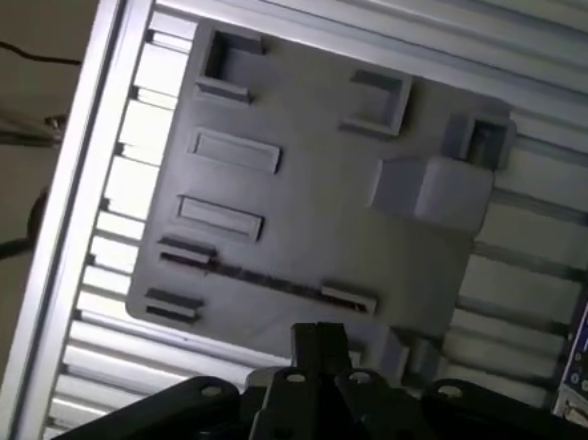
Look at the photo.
point (x=257, y=96) depth (from camera): 13.6 inches
lens-to-point (x=311, y=15) distance: 13.7 inches
farther from viewpoint point (x=145, y=44) vs point (x=8, y=1): point (x=8, y=1)
distance between point (x=8, y=1) and the grey fixture plate at (x=301, y=210): 43.1 inches
distance camera to the grey fixture plate at (x=301, y=210): 13.9 inches
point (x=439, y=270) observed depth: 14.3 inches
point (x=551, y=44) z-depth: 14.0 inches
